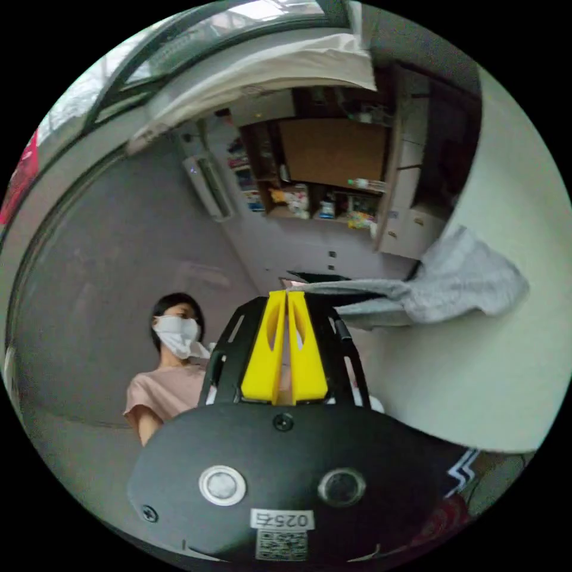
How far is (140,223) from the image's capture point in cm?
109.7

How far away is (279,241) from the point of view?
77.72 inches

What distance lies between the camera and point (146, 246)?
1207 millimetres

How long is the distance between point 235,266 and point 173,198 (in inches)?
53.27

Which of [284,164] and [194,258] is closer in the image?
[284,164]

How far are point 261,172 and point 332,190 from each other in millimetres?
600

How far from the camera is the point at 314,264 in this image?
212.2cm

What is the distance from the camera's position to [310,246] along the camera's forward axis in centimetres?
189.1

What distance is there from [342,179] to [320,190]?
0.377m

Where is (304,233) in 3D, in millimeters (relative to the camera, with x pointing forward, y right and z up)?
(1768, 192, 649)

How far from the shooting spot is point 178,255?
1.569 m

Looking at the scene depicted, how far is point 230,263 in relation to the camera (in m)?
2.415

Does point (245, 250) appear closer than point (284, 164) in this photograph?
No

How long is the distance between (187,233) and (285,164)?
1.268 metres

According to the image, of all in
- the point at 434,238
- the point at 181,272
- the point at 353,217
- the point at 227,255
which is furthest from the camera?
the point at 227,255

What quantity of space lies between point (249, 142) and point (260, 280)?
2.170 meters

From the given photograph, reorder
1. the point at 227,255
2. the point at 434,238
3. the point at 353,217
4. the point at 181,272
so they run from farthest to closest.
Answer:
the point at 227,255 → the point at 181,272 → the point at 353,217 → the point at 434,238

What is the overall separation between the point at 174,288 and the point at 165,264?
28.1 cm

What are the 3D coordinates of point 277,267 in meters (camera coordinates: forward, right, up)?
(2.422, -0.132, 0.382)

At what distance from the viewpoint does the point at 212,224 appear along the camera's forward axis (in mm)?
1912

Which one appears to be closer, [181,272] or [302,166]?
[302,166]

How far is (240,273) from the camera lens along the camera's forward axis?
2690 millimetres

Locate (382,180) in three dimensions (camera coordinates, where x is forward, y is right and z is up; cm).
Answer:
(78.7, 57.9, 67.7)
